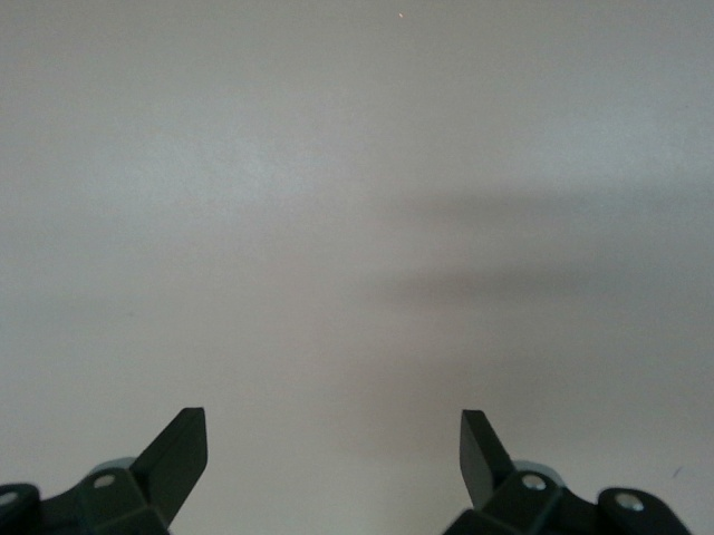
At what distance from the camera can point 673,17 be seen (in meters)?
0.46

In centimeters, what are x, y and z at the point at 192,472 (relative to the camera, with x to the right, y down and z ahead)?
(-5.2, 6.1, 13.3)

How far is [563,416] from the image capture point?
0.56m

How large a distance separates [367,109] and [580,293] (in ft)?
1.10

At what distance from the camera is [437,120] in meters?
0.49

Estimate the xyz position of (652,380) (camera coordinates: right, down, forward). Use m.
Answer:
(0.369, 0.136, 0.543)

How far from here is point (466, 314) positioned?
53.8 cm

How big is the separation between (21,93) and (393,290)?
0.50 meters

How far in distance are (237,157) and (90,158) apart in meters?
0.18

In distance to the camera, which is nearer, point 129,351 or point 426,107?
point 426,107

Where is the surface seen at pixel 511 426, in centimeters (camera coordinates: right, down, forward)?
(20.4, 20.6, 58.0)

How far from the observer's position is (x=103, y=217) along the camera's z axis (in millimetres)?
533

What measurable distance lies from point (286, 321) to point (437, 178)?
25.6 centimetres

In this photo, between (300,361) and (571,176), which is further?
(300,361)

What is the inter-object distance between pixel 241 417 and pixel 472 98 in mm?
492

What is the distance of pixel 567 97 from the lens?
1.577ft

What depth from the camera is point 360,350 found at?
554 millimetres

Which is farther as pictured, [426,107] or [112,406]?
[112,406]

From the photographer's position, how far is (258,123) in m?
0.50

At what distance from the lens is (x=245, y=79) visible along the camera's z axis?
494 millimetres

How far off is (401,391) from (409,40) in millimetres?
421
